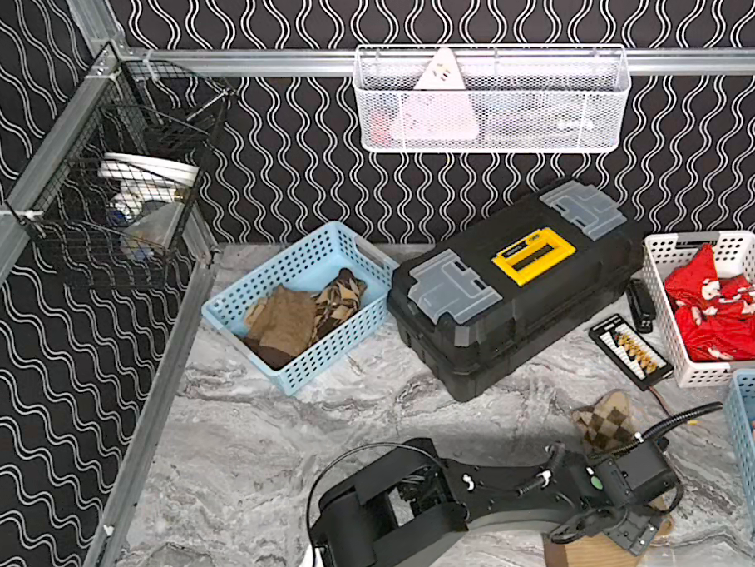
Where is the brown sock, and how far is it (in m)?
(278, 325), 1.005 m
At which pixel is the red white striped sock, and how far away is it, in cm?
(722, 335), 100.1 cm
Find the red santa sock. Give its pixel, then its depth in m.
(697, 300), 1.034 m
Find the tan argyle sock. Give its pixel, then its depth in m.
(342, 298), 1.064 m
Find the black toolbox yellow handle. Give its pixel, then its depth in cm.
(453, 304), 90.9 cm
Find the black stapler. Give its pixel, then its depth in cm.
(640, 303), 110.2 cm
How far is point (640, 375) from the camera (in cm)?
102.6
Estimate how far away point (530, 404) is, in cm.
101.4
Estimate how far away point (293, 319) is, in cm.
102.5
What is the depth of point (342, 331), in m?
1.02
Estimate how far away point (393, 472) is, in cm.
53.0
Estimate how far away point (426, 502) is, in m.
0.55
